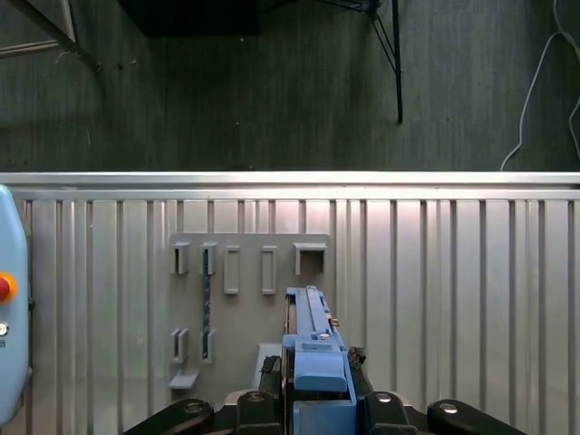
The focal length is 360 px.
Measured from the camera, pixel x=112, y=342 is 0.46 m away.
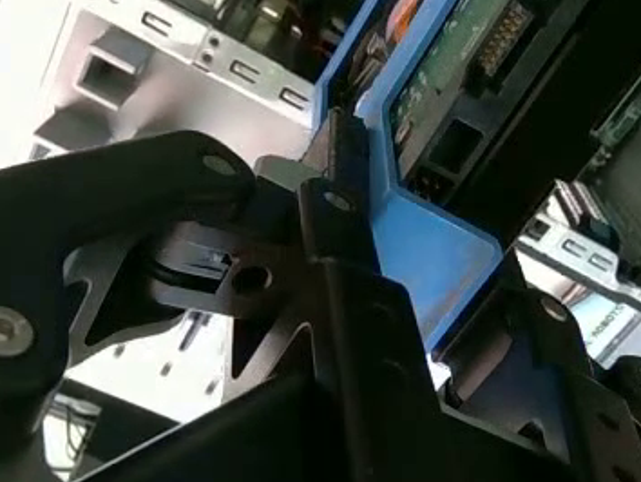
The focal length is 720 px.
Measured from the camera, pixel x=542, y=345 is 0.12 m away.
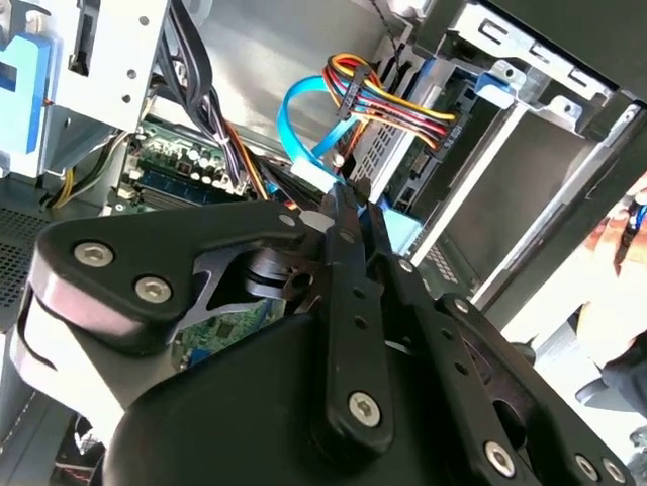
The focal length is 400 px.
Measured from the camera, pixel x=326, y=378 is 0.07 m away.
